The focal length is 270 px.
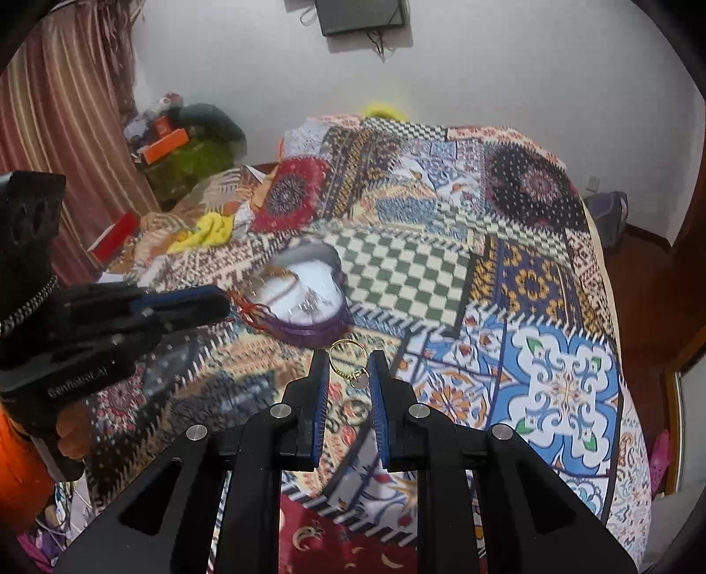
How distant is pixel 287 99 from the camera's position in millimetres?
1211

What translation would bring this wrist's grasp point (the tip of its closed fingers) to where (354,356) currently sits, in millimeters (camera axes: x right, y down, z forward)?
(7, 16, 88)

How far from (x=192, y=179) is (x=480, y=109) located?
5.199 feet

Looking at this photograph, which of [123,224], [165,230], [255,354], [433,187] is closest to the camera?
[255,354]

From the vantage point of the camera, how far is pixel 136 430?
0.18m

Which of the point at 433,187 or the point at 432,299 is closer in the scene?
the point at 432,299

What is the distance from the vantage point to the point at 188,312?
0.12 m

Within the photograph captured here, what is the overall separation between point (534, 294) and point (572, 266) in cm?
23.2

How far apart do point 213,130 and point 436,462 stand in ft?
5.93

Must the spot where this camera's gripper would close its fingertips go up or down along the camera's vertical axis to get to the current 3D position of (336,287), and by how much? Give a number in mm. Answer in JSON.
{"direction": "up", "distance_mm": 40}

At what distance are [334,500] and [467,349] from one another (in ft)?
0.49

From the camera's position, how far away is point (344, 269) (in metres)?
0.28

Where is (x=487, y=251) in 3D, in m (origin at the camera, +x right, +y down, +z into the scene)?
(0.158, -0.045, 0.270)

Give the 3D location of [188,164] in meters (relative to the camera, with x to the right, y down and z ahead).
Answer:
(-0.902, -0.733, 1.259)

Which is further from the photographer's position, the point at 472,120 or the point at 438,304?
the point at 472,120

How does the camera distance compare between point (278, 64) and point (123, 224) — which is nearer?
point (123, 224)

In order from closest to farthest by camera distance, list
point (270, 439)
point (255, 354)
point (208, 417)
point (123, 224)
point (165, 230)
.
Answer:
point (270, 439)
point (208, 417)
point (255, 354)
point (165, 230)
point (123, 224)

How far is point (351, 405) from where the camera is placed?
0.610ft

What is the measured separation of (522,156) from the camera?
1.549 ft

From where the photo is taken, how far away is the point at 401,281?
0.26 m

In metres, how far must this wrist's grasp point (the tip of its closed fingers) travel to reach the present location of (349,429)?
0.07

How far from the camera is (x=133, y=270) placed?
692 mm

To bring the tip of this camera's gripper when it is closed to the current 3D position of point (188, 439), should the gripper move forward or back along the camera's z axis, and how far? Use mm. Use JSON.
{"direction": "back", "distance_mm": 69}

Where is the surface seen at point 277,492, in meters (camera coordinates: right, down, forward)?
(-0.016, 0.049, 0.051)

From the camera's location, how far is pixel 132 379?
0.705 ft

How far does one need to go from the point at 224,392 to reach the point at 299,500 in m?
0.11

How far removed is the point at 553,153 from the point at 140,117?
246.5cm
